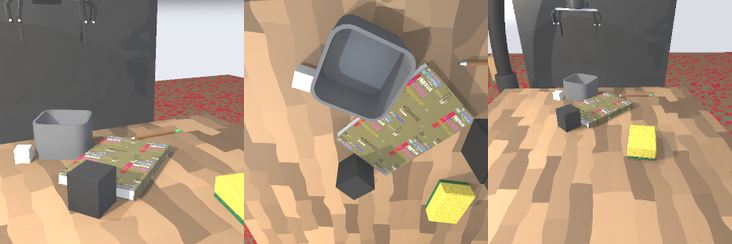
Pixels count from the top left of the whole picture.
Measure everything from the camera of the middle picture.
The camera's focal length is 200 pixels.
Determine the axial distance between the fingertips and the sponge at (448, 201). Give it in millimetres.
166 millimetres
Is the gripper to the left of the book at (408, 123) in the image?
yes
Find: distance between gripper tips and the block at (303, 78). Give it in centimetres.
20.3 centimetres
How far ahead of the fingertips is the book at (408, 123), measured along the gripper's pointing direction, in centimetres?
18.5 centimetres
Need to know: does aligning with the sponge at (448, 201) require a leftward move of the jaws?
no
